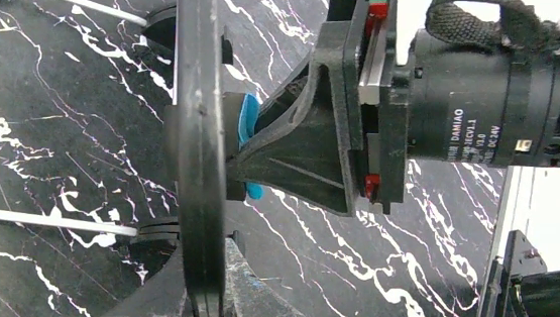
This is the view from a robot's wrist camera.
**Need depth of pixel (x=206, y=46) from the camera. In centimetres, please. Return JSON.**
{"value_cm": 6.4}

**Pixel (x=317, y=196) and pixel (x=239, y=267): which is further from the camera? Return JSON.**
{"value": "pixel (x=317, y=196)"}

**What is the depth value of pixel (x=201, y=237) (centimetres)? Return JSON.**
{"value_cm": 6.4}

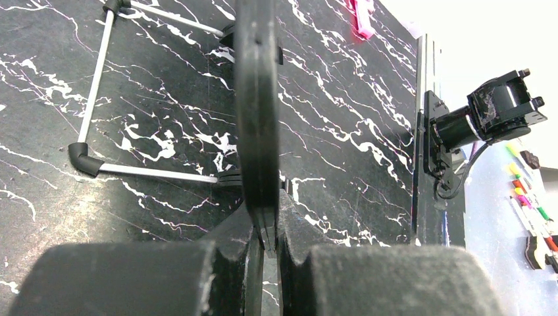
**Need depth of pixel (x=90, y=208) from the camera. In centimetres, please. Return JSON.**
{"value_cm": 18.4}

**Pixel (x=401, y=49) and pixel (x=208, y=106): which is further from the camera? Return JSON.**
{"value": "pixel (x=401, y=49)"}

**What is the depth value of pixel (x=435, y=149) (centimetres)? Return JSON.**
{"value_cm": 47.5}

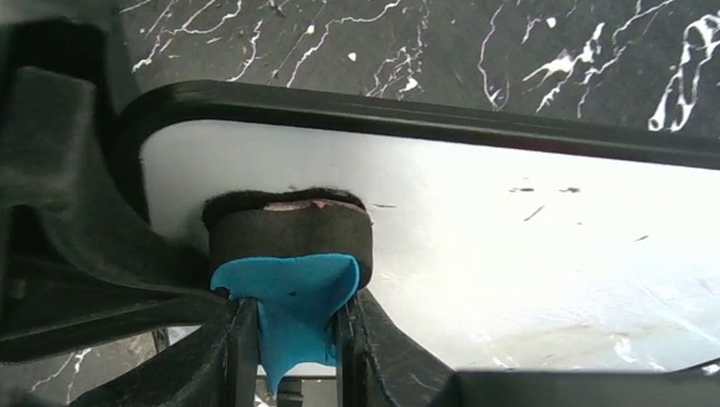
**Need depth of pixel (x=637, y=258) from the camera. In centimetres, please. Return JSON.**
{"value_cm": 16.7}

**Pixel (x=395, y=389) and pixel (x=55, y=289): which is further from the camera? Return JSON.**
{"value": "pixel (x=55, y=289)"}

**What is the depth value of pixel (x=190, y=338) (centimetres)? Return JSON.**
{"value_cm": 9.9}

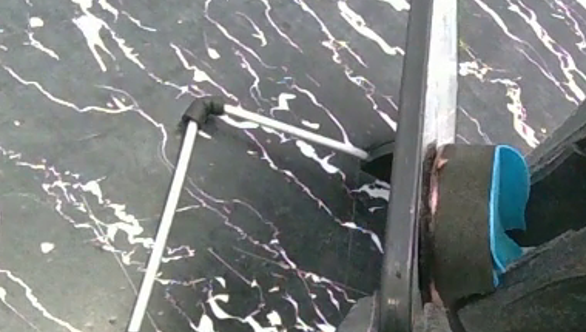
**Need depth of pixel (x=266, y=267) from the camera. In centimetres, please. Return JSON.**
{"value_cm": 33.4}

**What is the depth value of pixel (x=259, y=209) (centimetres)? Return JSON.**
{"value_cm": 35.2}

